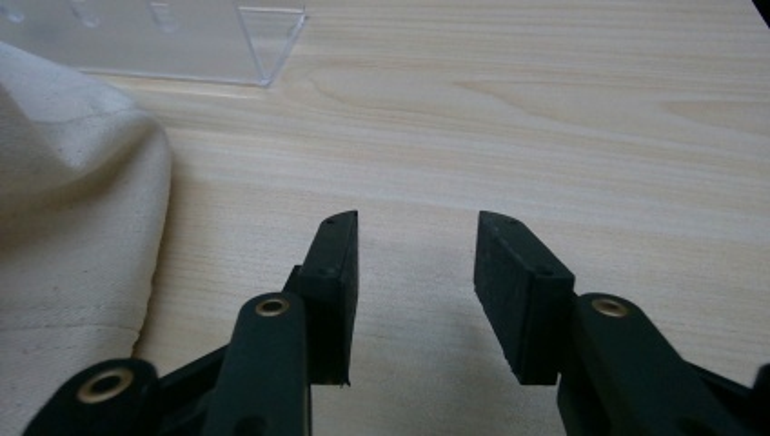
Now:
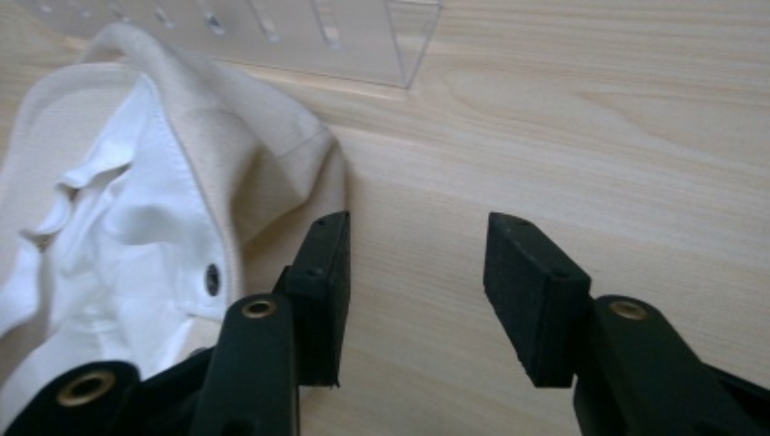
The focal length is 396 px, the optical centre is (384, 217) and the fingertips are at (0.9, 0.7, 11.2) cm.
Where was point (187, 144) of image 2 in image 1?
out of view
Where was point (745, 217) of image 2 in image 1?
[644, 184]
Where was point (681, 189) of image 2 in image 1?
[572, 163]
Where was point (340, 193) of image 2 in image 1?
[161, 191]
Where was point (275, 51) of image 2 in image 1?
[102, 54]
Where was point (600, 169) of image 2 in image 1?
[486, 150]
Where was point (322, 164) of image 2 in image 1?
[129, 147]
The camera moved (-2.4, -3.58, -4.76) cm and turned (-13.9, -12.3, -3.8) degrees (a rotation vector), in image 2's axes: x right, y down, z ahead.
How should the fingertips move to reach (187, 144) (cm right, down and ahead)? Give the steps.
Match in image 1: out of view, so can't triangulate
Depth: about 12.7 cm
Right of the camera = (x - centre x) * depth / focal length = (187 - 384) * 12.7 / 396 = -6.3 cm
Down from the camera = (y - centre y) * depth / focal length = (144 - 217) * 12.7 / 396 = -2.3 cm
From the fingertips = (right, down, depth) - fingertips = (-6.3, -2.3, 12.7) - (0.9, 0.7, 11.2) = (-7.2, -3.0, 1.5) cm
Between the fingers? no
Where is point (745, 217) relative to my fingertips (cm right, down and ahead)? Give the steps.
Match in image 1: (644, 184)
Lens distortion: small
Corrected for the turn = (644, 184) rotated by (13.9, 12.3, 3.8) degrees = (814, 91)
Shift in y = 91 - 217 = -126 px
Pixels from centre = 91 - 217 = -126 px
Depth = (focal length * move down - pixels from centre * move ahead) / shift = (396 * (-3.58) - (-126) * (-4.76)) / (-126) = (-1417.68 - 599.76) / (-126) = -2017.44 / (-126) = 16.0 cm
Right of the camera = (x - centre x) * depth / focal length = (745 - 384) * 16.0 / 396 = 14.6 cm
Down from the camera = (y - centre y) * depth / focal length = (217 - 217) * 16.0 / 396 = 0.0 cm
From the fingertips = (right, down, depth) - fingertips = (14.6, 0.0, 16.0) - (0.9, 0.7, 11.2) = (13.7, -0.7, 4.8) cm
Between the fingers? no
